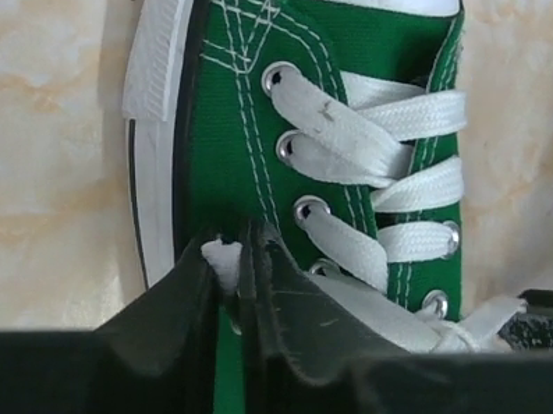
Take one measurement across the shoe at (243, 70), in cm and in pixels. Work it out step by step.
True size: about 8.1 cm
Edge pixels: (128, 70), (456, 70)
Size in pixels = 456 - 128 = 328 px
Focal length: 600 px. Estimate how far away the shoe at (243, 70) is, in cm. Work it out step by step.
Distance = focal length * true size / size in pixels = 600 * 8.1 / 328 = 14.8 cm
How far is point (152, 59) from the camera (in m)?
0.144
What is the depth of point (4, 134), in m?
0.149
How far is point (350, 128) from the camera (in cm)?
13.4
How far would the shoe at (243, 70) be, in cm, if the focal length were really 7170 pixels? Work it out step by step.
Distance = focal length * true size / size in pixels = 7170 * 8.1 / 328 = 177.1 cm
